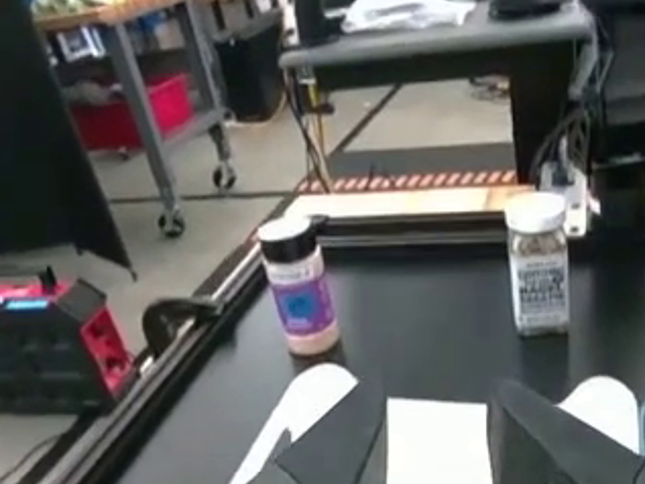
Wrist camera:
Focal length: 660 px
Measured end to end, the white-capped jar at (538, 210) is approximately 0.1 meters.
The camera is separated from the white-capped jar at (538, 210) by 0.5 meters.
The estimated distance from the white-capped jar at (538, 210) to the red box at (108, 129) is 3.0 meters.
